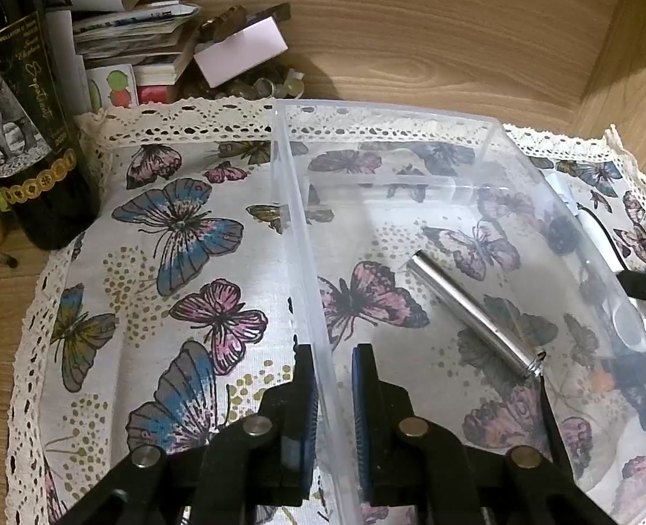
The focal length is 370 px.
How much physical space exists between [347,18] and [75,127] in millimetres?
272

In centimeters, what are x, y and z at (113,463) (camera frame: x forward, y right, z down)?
(12.9, -9.8, 9.2)

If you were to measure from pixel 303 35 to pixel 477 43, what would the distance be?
0.660 ft

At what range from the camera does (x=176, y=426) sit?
5.91 inches

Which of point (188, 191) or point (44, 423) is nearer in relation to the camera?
point (44, 423)

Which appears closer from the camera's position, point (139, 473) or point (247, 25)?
point (139, 473)

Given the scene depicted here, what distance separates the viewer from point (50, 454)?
124 millimetres

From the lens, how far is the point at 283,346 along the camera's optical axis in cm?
18.5

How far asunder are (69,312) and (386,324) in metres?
0.191

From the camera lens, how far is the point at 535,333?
0.205 metres

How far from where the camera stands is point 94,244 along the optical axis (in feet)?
0.695

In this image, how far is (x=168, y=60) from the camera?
0.223 m

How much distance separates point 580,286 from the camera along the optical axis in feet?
0.562

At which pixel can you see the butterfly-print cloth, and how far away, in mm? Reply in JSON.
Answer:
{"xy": [195, 261], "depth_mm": 215}

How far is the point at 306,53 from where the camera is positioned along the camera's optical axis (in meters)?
0.332

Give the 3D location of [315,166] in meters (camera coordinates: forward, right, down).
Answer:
(0.252, -0.005, -0.068)

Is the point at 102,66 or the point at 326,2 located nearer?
the point at 102,66

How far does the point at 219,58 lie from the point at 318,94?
0.456 feet
